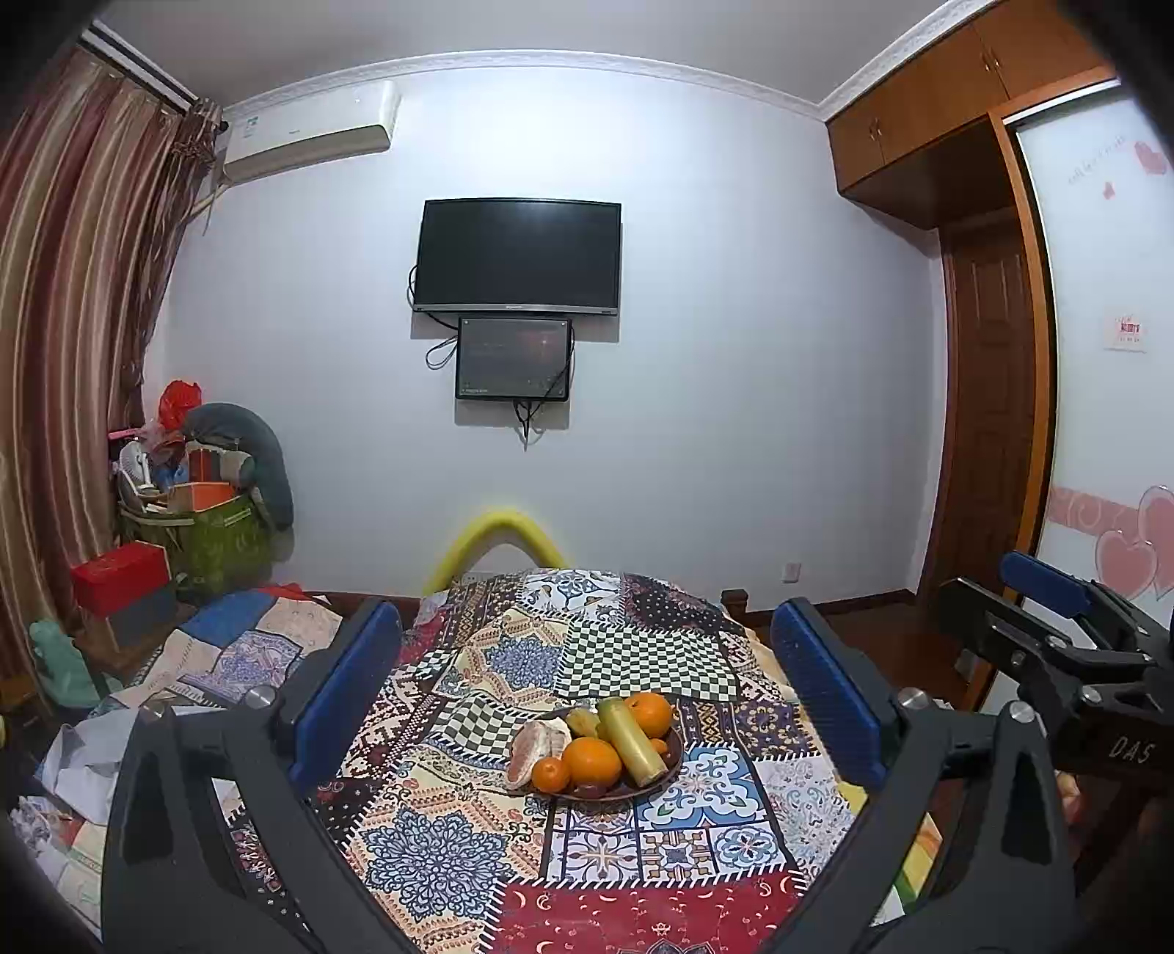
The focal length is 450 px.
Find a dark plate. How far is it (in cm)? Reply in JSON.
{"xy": [665, 771], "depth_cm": 37.3}
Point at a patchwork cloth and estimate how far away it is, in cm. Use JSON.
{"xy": [632, 830], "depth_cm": 32.7}
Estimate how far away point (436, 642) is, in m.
0.724
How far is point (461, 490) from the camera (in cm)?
162.1
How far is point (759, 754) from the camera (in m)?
0.436
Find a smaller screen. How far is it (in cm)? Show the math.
Position in the image: (512, 358)
Edge pixels: (457, 357), (568, 359)
Size in pixels = sqrt((568 - 457)^2 + (359 - 357)^2) = 111 px
Real size ≈ 38.2 cm
Distance = focal length * real size / size in pixels = 450 * 38.2 / 111 = 154.9 cm
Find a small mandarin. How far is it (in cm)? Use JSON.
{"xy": [551, 775], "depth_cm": 35.8}
